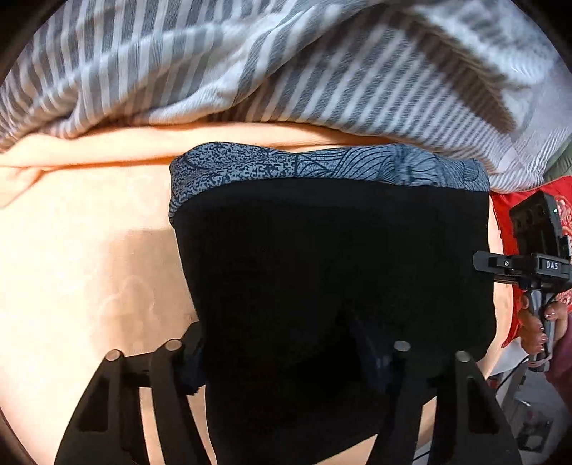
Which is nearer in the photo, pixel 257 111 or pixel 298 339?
pixel 298 339

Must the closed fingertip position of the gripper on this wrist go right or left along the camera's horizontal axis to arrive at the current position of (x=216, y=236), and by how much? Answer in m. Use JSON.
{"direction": "left", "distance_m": 0.037}

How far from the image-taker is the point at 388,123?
0.518 ft

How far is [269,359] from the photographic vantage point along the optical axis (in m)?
0.090

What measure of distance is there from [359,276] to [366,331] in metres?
0.038

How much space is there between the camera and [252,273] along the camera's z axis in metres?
0.104

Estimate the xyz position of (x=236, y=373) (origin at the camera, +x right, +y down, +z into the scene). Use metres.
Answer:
(-0.024, 0.057, 0.086)

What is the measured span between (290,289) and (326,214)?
0.048 m

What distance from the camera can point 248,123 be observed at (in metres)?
0.157

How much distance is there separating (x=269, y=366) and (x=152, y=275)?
0.299 feet

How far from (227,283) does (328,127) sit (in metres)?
0.156

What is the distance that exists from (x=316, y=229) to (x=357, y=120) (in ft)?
0.358

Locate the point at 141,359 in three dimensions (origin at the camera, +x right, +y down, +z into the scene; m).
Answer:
(-0.058, 0.045, 0.065)

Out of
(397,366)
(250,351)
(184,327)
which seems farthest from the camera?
(184,327)

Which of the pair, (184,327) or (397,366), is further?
(184,327)

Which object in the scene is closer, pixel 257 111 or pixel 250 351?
pixel 250 351

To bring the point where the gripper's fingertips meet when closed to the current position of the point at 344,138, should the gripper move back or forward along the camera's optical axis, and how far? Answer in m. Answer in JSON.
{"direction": "forward", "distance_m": 0.053}

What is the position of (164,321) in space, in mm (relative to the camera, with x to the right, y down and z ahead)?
(-79, 47, 119)

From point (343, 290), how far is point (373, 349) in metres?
0.043

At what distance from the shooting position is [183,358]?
69 mm

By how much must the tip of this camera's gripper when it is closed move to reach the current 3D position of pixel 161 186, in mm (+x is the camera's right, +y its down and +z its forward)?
(-88, -76, 1)

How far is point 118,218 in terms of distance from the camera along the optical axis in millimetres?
116

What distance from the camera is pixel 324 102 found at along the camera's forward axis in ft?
0.475

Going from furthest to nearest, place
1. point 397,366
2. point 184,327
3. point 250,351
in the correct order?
point 184,327
point 250,351
point 397,366

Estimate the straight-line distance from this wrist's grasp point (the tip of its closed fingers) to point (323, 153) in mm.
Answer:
101

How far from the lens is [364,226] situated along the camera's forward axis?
0.127m

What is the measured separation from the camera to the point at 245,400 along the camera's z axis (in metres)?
0.081
